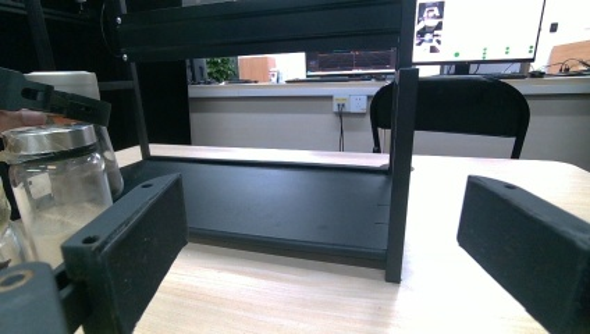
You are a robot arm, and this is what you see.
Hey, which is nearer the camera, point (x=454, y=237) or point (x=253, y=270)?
point (x=253, y=270)
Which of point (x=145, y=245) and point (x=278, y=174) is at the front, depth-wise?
point (x=145, y=245)
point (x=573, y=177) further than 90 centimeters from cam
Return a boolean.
false
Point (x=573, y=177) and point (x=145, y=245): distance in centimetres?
around 60.8 centimeters
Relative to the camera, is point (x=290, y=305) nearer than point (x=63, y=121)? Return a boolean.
true
